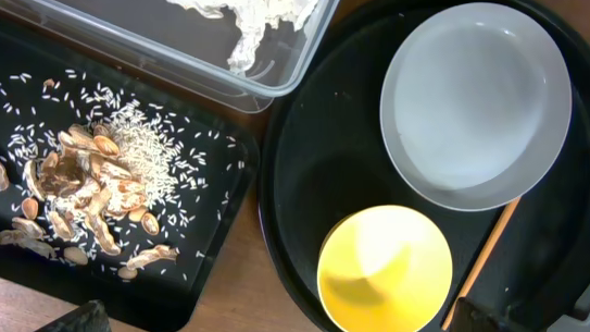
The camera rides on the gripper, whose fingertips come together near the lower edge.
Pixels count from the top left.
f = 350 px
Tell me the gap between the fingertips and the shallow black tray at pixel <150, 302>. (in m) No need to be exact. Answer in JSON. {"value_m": 0.27}
